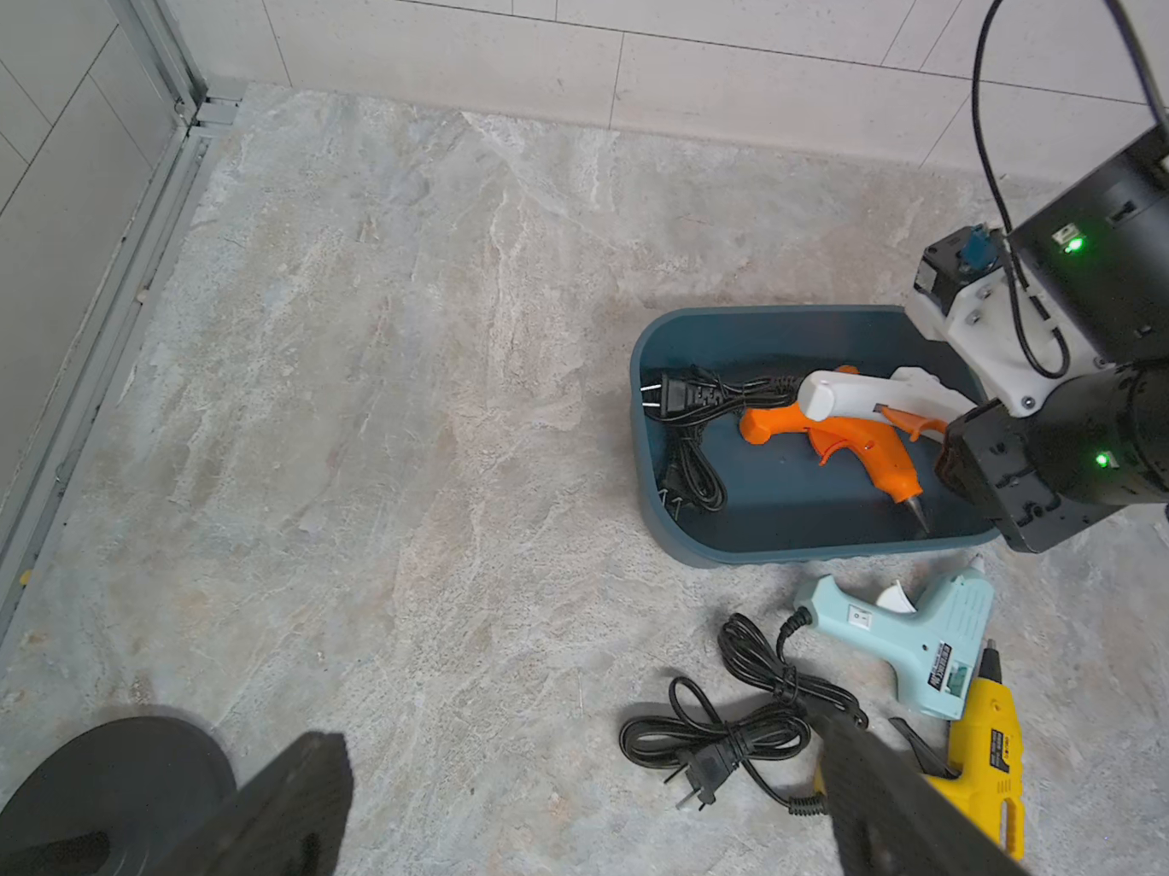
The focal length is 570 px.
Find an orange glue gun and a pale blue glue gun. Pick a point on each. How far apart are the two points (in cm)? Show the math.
Orange glue gun: at (873, 440), depth ≈ 40.5 cm
Pale blue glue gun: at (930, 639), depth ≈ 35.4 cm
Difference in the image plane ≈ 11.4 cm
Depth difference = 40.5 - 35.4 = 5.1 cm
Straight-line distance = √(difference in the image plane² + depth difference²) = √(11.4² + 5.1²) = 12.5 cm
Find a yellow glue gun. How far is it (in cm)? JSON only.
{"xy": [975, 778], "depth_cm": 32.6}
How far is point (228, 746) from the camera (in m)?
0.31
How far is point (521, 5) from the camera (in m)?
0.50
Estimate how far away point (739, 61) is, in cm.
52.4
